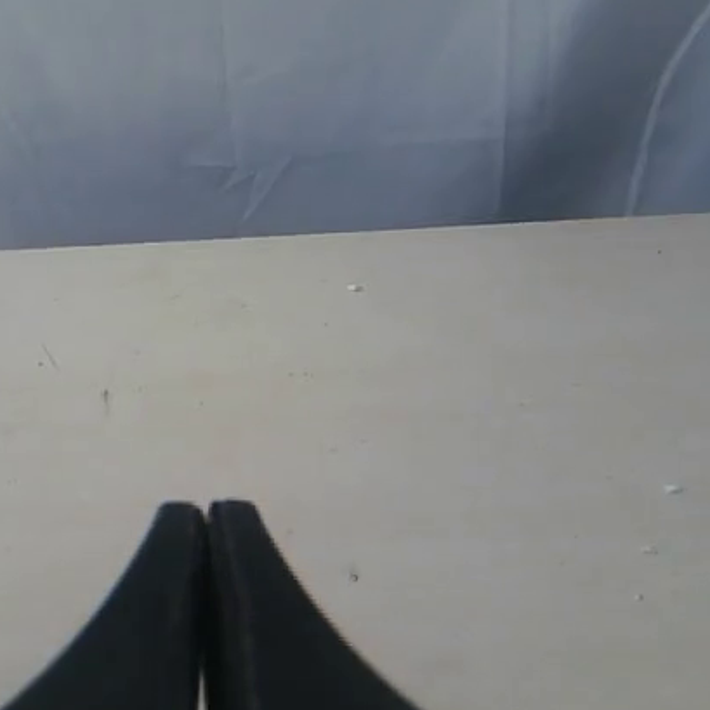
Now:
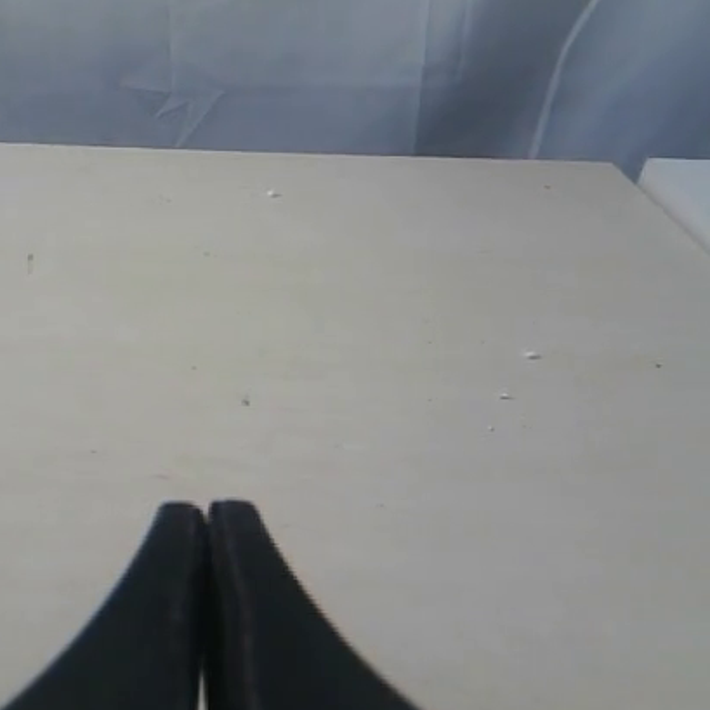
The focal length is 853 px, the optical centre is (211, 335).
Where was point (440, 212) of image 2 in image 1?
[540, 297]
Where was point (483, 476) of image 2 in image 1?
[633, 668]
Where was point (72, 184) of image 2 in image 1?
[141, 292]
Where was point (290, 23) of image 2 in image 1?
[358, 87]
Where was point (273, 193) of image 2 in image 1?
[354, 286]
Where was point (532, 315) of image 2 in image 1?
[662, 432]
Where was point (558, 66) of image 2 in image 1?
[655, 105]
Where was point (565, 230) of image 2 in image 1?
[685, 311]
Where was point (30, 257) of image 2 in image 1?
[104, 392]
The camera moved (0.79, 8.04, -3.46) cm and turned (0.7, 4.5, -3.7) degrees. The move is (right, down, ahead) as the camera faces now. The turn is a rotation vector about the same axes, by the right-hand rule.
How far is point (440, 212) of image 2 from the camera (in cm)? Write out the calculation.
Same point in image 1: (540, 297)
Lens distortion: small
With the camera's turn undone = (540, 297) rotated by (-0.7, -4.5, 3.7) degrees = (466, 327)
Parallax in y = 327 − 212 = 115 px
Pixels from centre = 327 − 335 = -8 px
Depth = (focal length × move down − pixels from centre × move ahead) / parallax = (853 × 8.04 − (-8) × (-3.46)) / 115 = (6858.12 − 27.68) / 115 = 6830.44 / 115 = 59.4 cm
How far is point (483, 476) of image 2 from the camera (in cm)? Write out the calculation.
Same point in image 1: (633, 668)
Lens distortion: small
With the camera's turn undone = (633, 668) rotated by (-0.7, -4.5, 3.7) degrees = (533, 692)
Parallax in y = 692 − 476 = 216 px
Pixels from centre = 692 − 335 = 357 px
Depth = (focal length × move down − pixels from centre × move ahead) / parallax = (853 × 8.04 − 357 × (-3.46)) / 216 = (6858.12 − (-1235.22)) / 216 = 8093.34 / 216 = 37.5 cm
